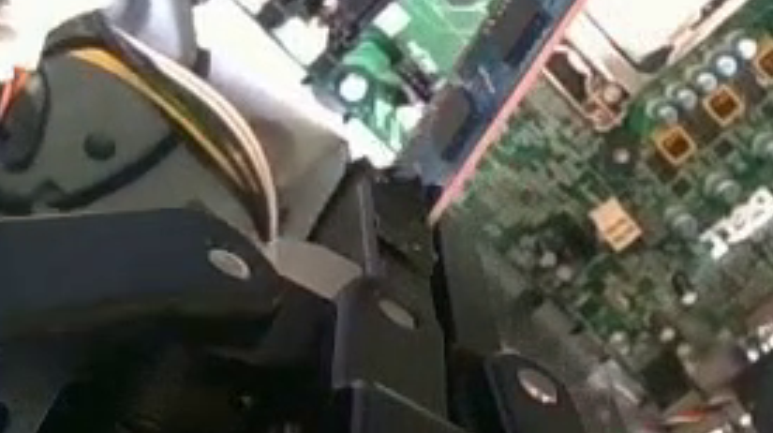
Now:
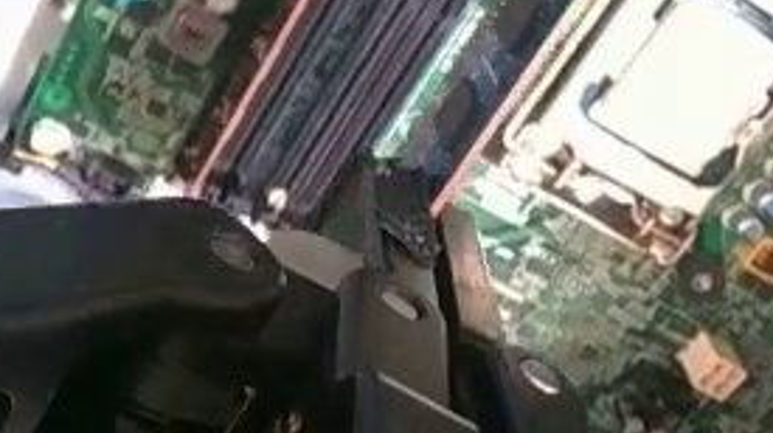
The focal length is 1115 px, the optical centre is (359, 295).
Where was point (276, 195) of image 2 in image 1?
[330, 1]
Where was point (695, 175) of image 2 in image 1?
[638, 62]
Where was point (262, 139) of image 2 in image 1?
out of view
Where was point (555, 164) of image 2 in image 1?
hidden
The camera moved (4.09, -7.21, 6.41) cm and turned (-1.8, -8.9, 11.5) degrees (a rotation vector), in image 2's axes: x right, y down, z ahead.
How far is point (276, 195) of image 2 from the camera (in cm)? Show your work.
In image 1: (330, 1)
Lens distortion: small
Corrected for the turn = (330, 1) rotated by (1.8, 8.9, -11.5) degrees = (441, -43)
Disparity in y = -43 - 195 = -238 px
Pixels from centre = -43 - 295 = -338 px
Depth = (focal length · move down - pixels from centre · move ahead) / disparity = (1115 · (-7.21) - (-338) · 6.41) / (-238) = (-8039.15 - (-2166.58)) / (-238) = -5872.57 / (-238) = 24.7 cm
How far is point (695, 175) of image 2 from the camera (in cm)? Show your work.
In image 1: (638, 62)
Lens distortion: small
Corrected for the turn = (638, 62) rotated by (1.8, 8.9, -11.5) degrees = (773, -59)
Disparity in y = -59 - 175 = -234 px
Pixels from centre = -59 - 295 = -354 px
Depth = (focal length · move down - pixels from centre · move ahead) / disparity = (1115 · (-7.21) - (-354) · 6.41) / (-234) = (-8039.15 - (-2269.14)) / (-234) = -5770.01 / (-234) = 24.7 cm
